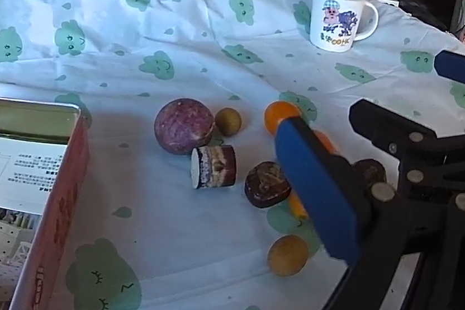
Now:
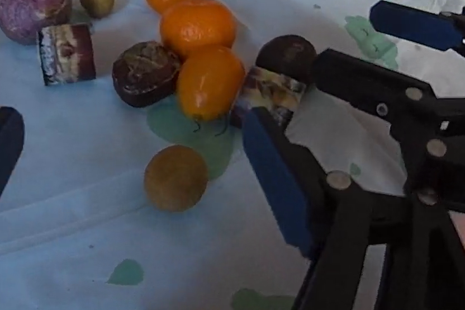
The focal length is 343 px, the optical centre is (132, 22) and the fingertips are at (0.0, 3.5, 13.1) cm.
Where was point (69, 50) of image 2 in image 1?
[220, 166]
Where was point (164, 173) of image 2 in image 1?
[284, 252]
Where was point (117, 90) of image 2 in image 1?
[247, 195]
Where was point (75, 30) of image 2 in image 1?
[224, 152]
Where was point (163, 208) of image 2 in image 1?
[278, 274]
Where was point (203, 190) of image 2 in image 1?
[304, 263]
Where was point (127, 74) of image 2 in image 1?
[258, 185]
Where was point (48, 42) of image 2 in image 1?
[206, 159]
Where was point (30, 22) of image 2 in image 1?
[186, 140]
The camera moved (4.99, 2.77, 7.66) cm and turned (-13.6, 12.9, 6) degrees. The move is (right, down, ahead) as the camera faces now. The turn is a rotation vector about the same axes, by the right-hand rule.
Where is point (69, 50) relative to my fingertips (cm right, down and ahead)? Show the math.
In image 1: (220, 166)
Lens distortion: too large to triangulate
Depth by eye ≈ 17.6 cm
Right of the camera = (x − centre x) × depth ÷ focal length = (69 − 132) × 17.6 ÷ 343 = -3.2 cm
Down from the camera = (y − centre y) × depth ÷ focal length = (50 − 22) × 17.6 ÷ 343 = 1.4 cm
From the fingertips = (right, down, depth) − fingertips = (-3.2, 1.4, 17.6) − (0.0, 3.5, 13.1) = (-3.2, -2.1, 4.5) cm
Would the fingertips close on that exact spot? no
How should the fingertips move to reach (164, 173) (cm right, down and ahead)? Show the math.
In image 1: (284, 252)
Lens distortion: too large to triangulate
Depth by eye ≈ 12.5 cm
Right of the camera ≈ 1.3 cm
Down from the camera ≈ 5.9 cm
From the fingertips = (right, down, depth) − fingertips = (1.3, 5.9, 12.5) − (0.0, 3.5, 13.1) = (1.3, 2.4, -0.6) cm
Would the fingertips close on that exact spot? no
